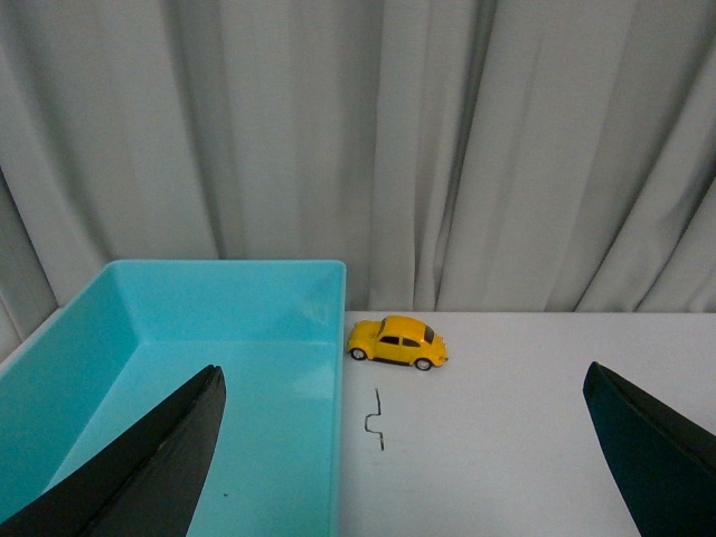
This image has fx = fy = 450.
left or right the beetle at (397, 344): right
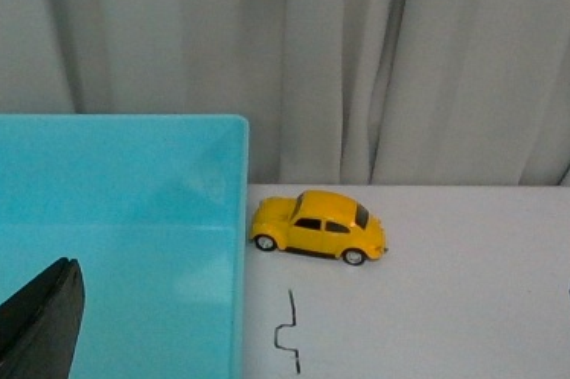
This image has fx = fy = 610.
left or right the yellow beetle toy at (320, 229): right
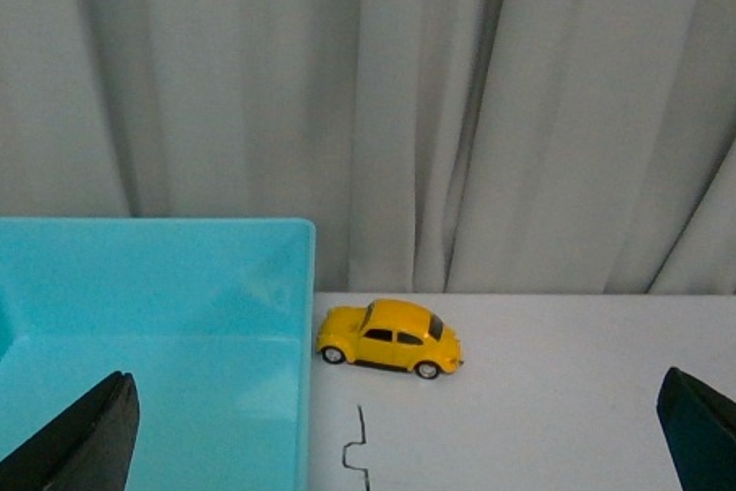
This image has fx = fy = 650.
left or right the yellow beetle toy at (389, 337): right
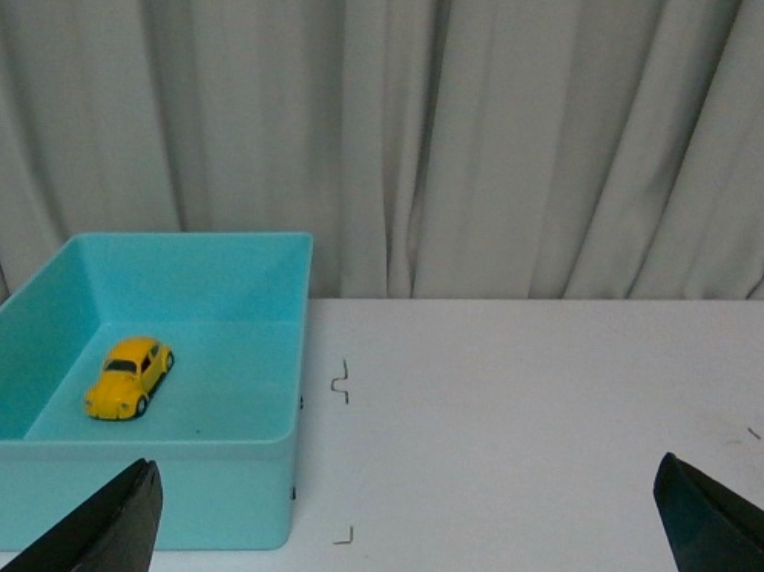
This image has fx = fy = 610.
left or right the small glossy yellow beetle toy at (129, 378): left
